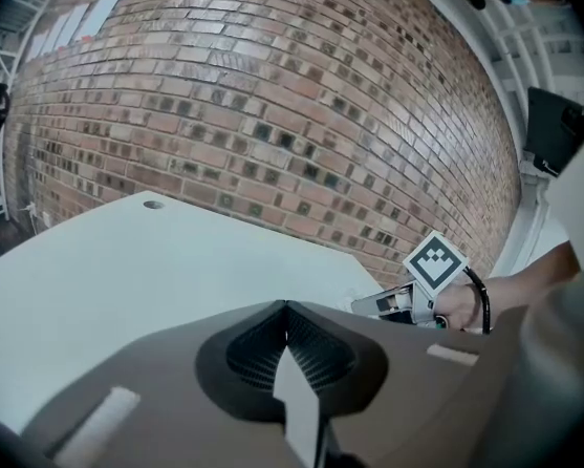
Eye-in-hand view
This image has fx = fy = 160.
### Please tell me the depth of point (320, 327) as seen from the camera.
7.4cm

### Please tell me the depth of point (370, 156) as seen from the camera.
49.7cm

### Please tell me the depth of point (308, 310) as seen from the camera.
9.5cm

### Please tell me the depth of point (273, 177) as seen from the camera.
47.6cm

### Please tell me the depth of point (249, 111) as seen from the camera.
38.0cm

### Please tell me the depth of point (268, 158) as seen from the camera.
45.0cm

